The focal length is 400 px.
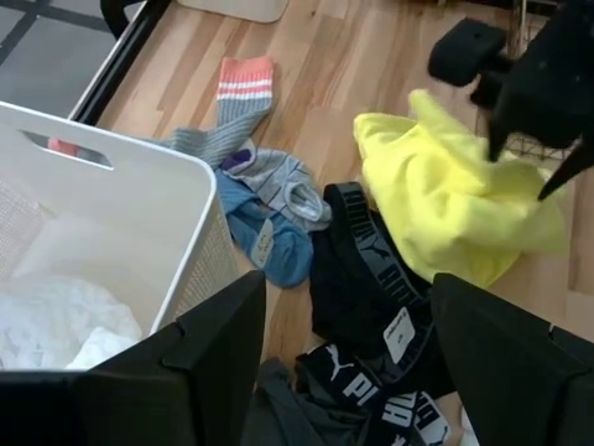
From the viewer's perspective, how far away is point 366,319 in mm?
405

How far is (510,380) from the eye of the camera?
0.069 m

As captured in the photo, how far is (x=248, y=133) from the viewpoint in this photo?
0.535m

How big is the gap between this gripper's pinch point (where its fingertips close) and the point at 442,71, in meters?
0.250

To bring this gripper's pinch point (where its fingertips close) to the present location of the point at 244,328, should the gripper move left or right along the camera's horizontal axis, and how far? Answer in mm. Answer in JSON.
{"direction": "left", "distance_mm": 25}

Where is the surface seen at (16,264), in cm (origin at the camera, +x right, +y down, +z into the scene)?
(-32.6, 4.8, 47.4)

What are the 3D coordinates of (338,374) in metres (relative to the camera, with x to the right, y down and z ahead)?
(0.040, 0.145, 0.379)

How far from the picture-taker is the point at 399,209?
15.80 inches

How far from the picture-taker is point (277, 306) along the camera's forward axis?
454 millimetres

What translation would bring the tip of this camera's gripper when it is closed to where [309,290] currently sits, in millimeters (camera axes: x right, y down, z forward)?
(1, 56, 341)

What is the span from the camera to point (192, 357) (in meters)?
0.063

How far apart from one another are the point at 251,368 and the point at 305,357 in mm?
323

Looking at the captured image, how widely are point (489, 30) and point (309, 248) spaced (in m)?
0.279

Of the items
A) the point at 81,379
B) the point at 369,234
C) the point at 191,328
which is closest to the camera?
the point at 81,379

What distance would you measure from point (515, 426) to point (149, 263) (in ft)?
1.469

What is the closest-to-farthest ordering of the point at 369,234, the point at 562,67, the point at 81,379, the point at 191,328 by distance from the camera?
the point at 81,379 → the point at 191,328 → the point at 562,67 → the point at 369,234

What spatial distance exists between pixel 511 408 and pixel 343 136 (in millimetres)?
493

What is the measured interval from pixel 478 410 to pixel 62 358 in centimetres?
37.2

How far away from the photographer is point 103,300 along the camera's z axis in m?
0.390

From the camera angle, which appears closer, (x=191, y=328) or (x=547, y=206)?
(x=191, y=328)

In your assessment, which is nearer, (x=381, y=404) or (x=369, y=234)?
(x=381, y=404)

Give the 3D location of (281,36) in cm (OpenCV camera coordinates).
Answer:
(-2.3, -28.6, 61.5)

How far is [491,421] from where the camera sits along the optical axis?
7.5 cm

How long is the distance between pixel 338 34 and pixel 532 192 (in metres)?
0.405

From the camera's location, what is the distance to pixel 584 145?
0.259 m

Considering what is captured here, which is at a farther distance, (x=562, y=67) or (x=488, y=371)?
(x=562, y=67)

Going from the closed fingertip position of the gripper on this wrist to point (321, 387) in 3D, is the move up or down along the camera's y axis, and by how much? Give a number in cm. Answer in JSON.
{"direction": "down", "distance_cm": 13.7}
